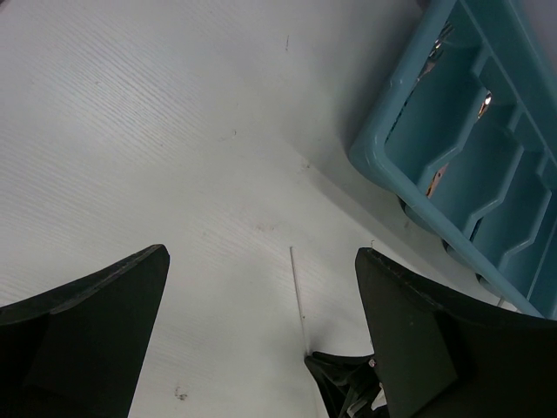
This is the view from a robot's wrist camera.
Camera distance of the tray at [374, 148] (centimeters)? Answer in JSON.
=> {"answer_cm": 31.4}
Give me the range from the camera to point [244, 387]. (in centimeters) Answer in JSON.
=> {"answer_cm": 37.3}
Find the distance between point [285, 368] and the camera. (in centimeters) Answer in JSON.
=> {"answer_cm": 39.8}
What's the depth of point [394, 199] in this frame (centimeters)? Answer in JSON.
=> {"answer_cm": 46.6}
